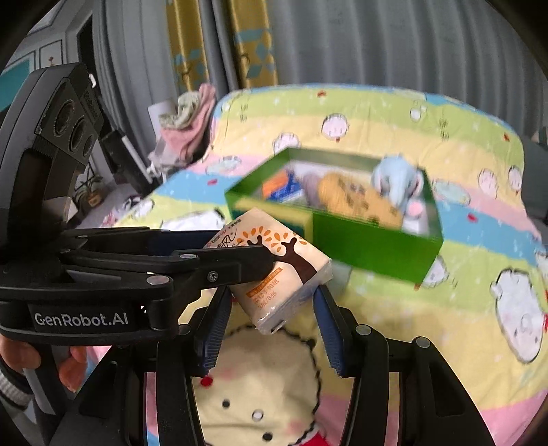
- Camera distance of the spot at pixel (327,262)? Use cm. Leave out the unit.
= 10.9
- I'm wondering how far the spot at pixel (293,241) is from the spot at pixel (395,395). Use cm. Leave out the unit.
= 17.1
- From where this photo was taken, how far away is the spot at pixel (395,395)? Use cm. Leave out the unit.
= 12.4
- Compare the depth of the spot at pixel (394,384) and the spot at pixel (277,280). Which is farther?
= spot at pixel (394,384)
